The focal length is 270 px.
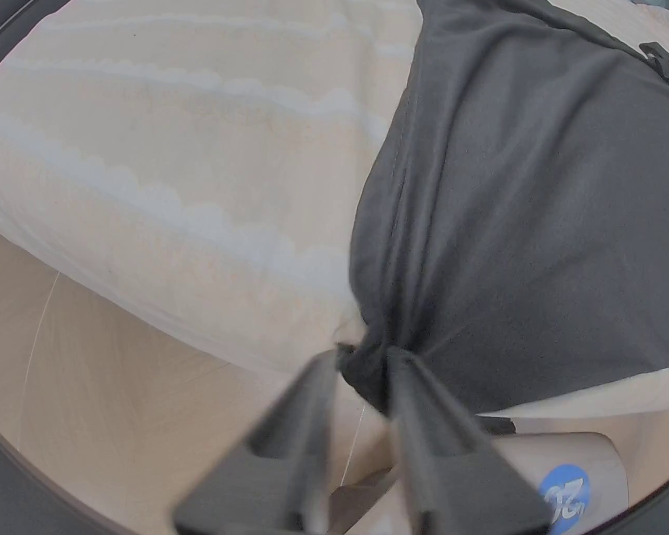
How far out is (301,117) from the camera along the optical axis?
0.121 m

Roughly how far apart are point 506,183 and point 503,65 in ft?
0.306

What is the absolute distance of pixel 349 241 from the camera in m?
0.105

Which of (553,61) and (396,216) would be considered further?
(553,61)

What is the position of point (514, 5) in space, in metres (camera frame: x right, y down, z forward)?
(0.179, -0.255, 0.153)

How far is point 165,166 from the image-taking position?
0.114 m

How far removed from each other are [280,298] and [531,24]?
30.4cm

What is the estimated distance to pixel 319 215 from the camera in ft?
0.351

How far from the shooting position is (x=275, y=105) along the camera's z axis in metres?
0.123

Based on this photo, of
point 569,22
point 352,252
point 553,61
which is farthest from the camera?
point 569,22

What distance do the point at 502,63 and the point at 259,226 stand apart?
18.0cm

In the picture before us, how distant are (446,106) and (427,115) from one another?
0.013 m

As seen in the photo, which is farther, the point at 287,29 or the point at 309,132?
the point at 287,29

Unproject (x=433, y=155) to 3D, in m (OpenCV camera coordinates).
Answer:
(0.045, -0.050, 0.110)

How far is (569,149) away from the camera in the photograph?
113mm

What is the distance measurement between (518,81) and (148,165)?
21.8 centimetres

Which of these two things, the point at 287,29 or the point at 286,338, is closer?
the point at 286,338

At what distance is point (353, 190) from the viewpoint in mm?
110

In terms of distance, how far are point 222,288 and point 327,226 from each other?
1.91 inches

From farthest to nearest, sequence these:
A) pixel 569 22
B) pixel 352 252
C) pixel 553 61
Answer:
1. pixel 569 22
2. pixel 553 61
3. pixel 352 252

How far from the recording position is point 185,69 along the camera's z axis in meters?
0.134

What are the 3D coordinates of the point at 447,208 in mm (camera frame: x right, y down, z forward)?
(49, -24, 109)

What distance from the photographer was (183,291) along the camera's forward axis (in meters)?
0.114
